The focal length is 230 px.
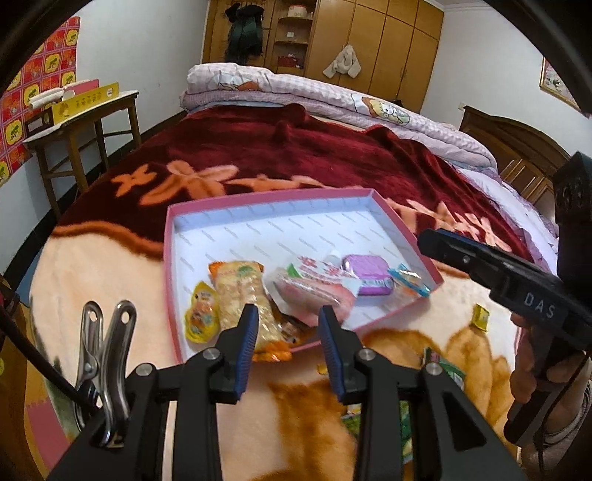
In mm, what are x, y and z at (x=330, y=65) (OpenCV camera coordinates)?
(511, -2158, 1918)

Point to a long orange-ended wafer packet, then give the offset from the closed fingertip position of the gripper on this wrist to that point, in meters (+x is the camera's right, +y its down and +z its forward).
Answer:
(238, 289), offset (-0.038, -0.006, 0.046)

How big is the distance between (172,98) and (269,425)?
9.438ft

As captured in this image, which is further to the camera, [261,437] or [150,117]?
[150,117]

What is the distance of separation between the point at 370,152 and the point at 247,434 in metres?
0.69

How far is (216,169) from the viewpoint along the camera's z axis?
1.133 ft

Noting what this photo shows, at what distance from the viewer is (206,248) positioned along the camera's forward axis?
23.2cm

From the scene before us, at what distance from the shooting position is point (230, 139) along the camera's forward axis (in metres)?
0.47

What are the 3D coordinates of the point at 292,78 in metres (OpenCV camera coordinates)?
(0.028, -0.788, 0.805)

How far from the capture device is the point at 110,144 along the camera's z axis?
3.748ft

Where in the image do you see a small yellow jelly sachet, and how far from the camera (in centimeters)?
(201, 315), 16.4 centimeters

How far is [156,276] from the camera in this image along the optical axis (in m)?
0.20

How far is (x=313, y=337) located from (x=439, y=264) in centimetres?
23.9

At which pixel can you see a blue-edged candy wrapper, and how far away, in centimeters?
(409,279), 20.2 centimeters

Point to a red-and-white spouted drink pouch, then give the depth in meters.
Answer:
(315, 285), 0.172 meters

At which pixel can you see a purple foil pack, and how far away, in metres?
(366, 273), 0.221 metres

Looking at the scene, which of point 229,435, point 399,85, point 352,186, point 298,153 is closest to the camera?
point 229,435

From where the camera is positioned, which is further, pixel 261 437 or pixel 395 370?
pixel 261 437

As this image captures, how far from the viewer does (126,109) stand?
1146mm

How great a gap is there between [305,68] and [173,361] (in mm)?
2914

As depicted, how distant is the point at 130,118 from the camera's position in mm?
925

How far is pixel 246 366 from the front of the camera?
82mm

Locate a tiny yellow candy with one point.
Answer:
[481, 316]
